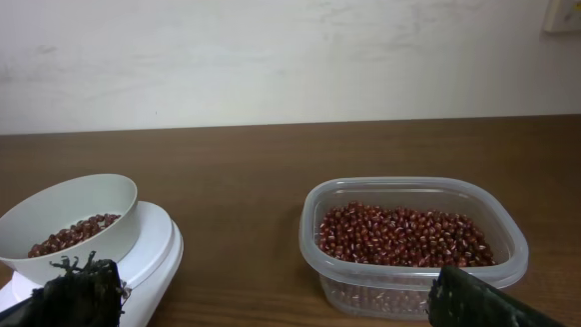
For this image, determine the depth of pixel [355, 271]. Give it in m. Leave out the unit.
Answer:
0.22
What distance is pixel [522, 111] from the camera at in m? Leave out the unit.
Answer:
0.58
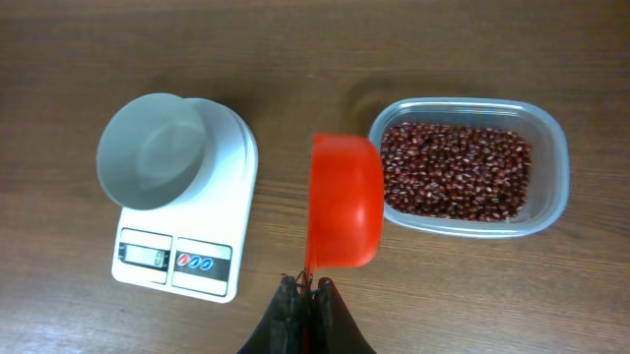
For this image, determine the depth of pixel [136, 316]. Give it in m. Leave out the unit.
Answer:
0.37
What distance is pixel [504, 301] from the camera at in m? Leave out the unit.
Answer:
0.31
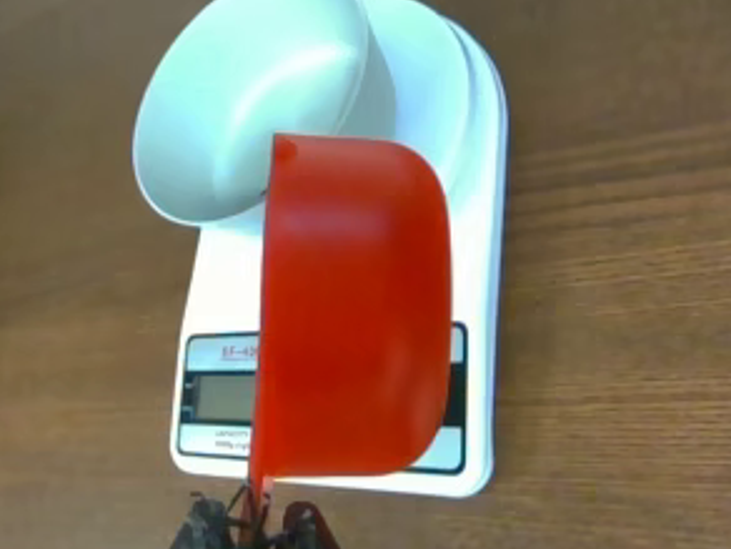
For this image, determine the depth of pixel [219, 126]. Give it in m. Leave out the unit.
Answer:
0.38
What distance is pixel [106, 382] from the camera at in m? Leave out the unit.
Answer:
0.43
